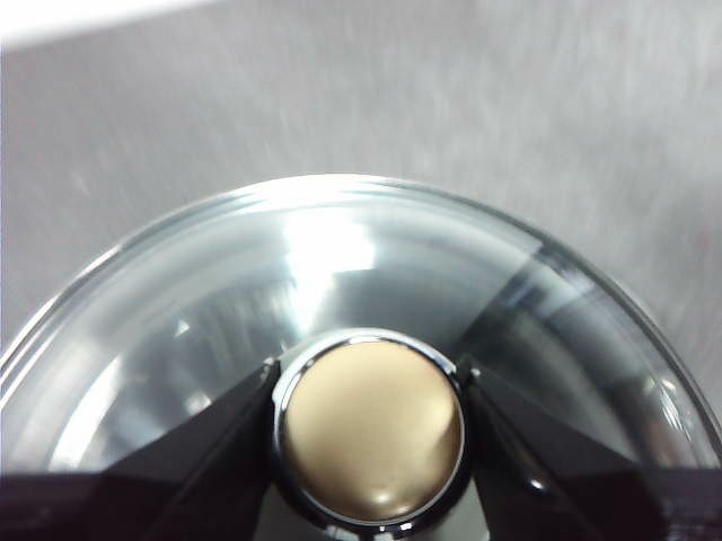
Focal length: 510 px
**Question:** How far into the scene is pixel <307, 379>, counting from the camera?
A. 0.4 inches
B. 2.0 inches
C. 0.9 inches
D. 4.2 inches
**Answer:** D

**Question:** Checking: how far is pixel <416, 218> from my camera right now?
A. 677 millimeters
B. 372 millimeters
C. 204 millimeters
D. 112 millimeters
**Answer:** C

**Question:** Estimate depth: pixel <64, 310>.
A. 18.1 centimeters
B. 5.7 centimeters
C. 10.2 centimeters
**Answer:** A

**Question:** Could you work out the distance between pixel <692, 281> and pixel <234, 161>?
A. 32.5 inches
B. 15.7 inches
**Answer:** B

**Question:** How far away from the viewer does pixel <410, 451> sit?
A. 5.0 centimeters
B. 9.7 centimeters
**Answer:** B

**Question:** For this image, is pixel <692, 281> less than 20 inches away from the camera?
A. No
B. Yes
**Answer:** B

